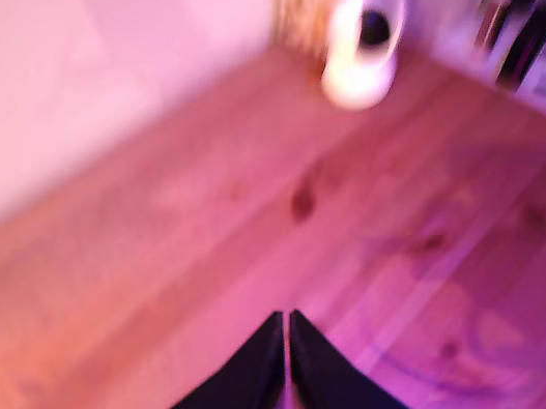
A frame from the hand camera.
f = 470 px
Depth reading at the spot at (525, 146)?

~533 mm

How long would a straight line from the spot at (140, 194) to the spot at (525, 146) be?

~430 mm

Which one is closer up, the spot at (392, 222) or the spot at (367, 374)?

The spot at (367, 374)

how far apart the spot at (367, 374) and the spot at (392, 222)

~159 mm

